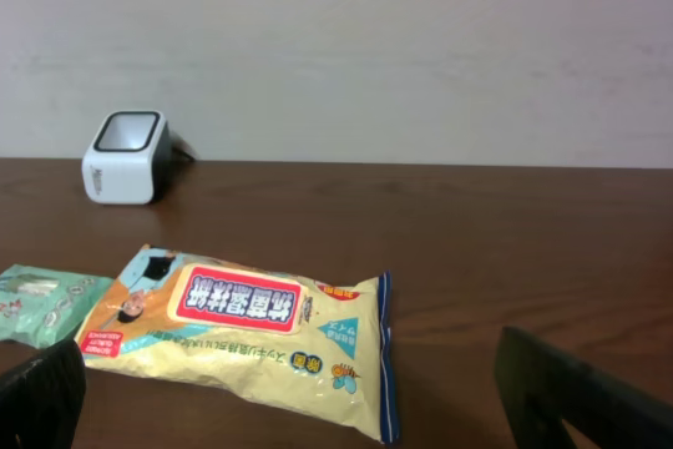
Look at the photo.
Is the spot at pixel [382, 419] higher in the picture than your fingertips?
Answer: No.
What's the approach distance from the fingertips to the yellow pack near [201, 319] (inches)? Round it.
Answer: 6 in.
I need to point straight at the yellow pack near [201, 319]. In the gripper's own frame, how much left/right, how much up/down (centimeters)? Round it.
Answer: 5 cm to the left, then 10 cm down.
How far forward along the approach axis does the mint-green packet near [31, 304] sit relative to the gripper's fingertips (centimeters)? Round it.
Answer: 18 cm.
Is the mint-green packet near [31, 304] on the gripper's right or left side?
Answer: Left.
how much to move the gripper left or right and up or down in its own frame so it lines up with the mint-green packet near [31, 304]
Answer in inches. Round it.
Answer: 7 in to the left, then 4 in down.
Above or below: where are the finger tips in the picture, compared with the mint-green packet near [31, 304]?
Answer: Below.
